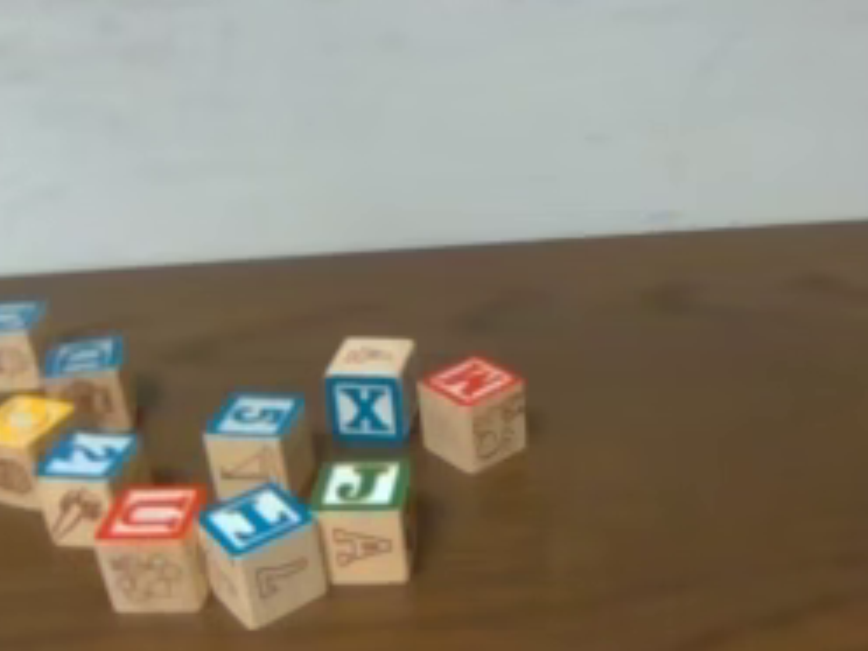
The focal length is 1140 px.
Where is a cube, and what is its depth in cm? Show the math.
Position in the image: (145, 540)
Endpoints: (152, 488), (152, 610)
Apparent span = 610 − 488 = 122 px
Real span ≈ 4.0 cm
Distance from the camera = focal length × real span / apparent span = 1140 × 4.0 / 122 = 37.4 cm
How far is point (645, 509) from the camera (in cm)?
40.5
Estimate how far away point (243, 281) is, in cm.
59.6
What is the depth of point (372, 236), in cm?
61.8
